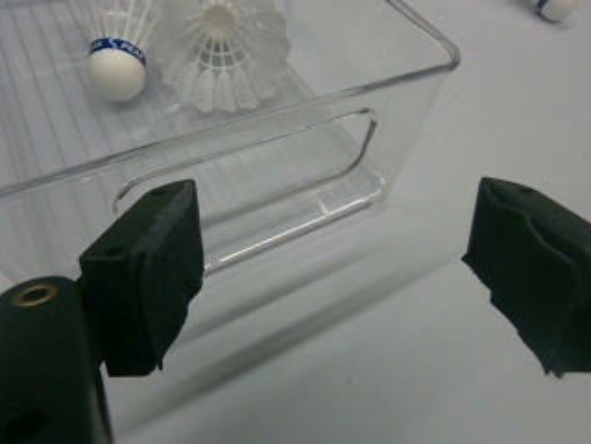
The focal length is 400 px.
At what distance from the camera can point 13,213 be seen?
3.58 inches

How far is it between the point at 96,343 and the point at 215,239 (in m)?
0.10

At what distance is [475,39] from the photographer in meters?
0.30

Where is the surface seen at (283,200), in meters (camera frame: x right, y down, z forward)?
(-0.005, -0.010, 0.188)

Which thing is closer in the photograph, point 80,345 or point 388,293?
point 80,345

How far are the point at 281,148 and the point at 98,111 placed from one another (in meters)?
0.10

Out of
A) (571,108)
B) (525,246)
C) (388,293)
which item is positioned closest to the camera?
(525,246)

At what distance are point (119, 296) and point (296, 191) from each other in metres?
0.13

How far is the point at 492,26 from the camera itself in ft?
1.02

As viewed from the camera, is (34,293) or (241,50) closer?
(34,293)

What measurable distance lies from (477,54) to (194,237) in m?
0.27

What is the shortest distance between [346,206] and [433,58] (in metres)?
0.07

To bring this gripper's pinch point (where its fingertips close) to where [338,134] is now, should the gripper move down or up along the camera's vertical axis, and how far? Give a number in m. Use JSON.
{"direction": "up", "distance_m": 0.043}

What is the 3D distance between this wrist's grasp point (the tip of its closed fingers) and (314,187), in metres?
0.09

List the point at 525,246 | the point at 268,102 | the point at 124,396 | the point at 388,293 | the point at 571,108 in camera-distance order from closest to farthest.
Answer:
1. the point at 525,246
2. the point at 124,396
3. the point at 388,293
4. the point at 268,102
5. the point at 571,108

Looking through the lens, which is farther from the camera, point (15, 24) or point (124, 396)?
point (15, 24)

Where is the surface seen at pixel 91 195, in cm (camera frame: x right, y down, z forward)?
(-4.9, -0.6, 9.9)

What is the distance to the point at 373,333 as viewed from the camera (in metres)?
0.16

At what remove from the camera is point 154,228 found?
82 mm

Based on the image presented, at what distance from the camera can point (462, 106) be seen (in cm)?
24.7

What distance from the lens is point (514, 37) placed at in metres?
0.31

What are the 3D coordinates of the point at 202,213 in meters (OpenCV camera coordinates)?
(-0.041, -0.004, 0.179)

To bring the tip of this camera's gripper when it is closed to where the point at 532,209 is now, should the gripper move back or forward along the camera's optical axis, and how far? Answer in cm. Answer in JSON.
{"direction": "back", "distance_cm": 2.3}

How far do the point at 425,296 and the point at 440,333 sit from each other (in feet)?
0.05

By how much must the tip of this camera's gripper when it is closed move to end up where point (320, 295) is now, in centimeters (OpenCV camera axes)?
(0.2, 3.4, 5.6)

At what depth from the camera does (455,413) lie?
0.14 m

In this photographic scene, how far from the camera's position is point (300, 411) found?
13.8 cm
